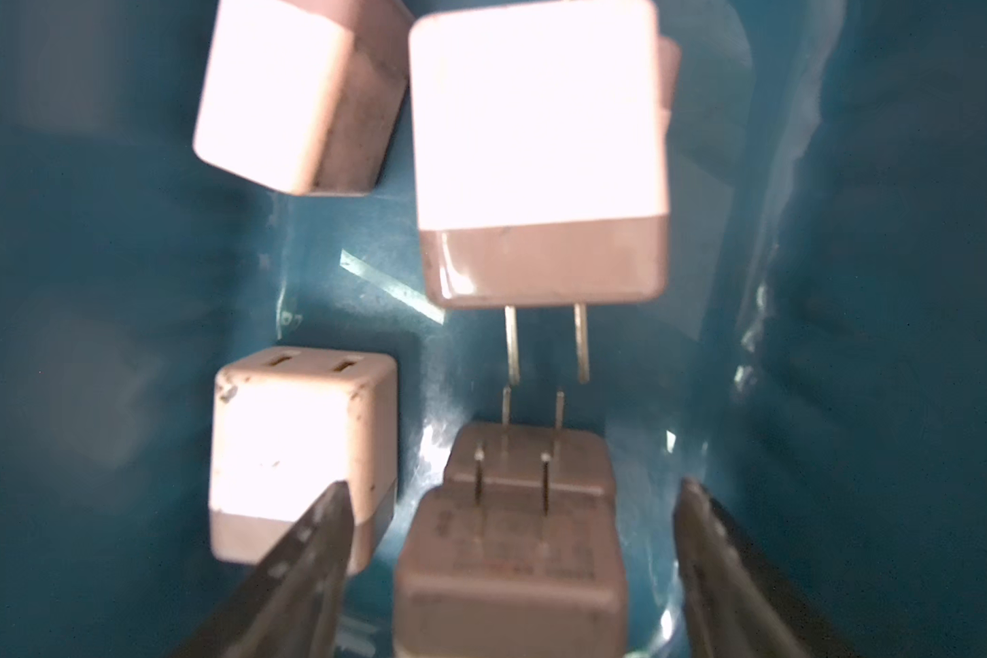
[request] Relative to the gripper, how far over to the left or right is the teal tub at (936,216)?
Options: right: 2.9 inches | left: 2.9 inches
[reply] right: 2.9 inches
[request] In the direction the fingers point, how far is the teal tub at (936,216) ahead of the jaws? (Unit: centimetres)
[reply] 1.4 centimetres
